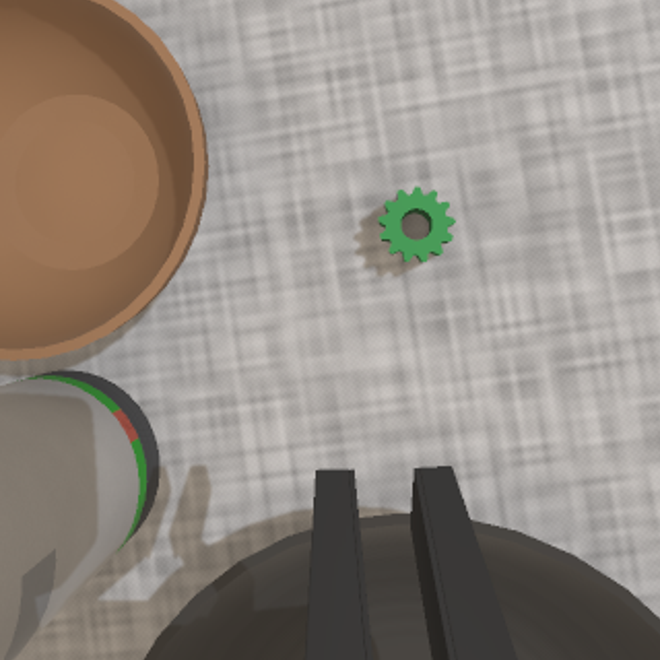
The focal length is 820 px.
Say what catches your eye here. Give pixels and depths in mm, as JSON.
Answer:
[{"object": "gear", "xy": [430, 211], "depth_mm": 243}, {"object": "bowl", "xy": [21, 168], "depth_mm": 270}]

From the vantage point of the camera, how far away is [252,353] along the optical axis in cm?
27.2

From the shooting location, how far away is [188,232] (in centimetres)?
22.3

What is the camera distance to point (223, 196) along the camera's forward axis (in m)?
0.269

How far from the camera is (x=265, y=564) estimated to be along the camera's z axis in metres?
0.233

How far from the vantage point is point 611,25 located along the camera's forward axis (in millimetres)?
256
